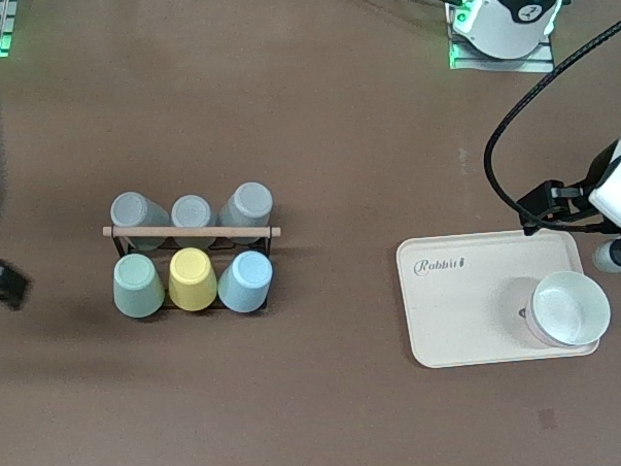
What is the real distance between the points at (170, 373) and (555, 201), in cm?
63.1
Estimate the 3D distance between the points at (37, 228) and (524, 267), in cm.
82.8
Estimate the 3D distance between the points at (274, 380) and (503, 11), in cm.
76.2
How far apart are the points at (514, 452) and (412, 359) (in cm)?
20.4
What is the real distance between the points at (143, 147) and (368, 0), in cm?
53.5
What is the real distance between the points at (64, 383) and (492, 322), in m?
0.698
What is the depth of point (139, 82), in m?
1.250
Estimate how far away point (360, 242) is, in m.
1.145
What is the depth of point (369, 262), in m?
1.135
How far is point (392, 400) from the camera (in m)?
1.058
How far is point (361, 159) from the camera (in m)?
1.196
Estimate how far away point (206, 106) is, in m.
1.228
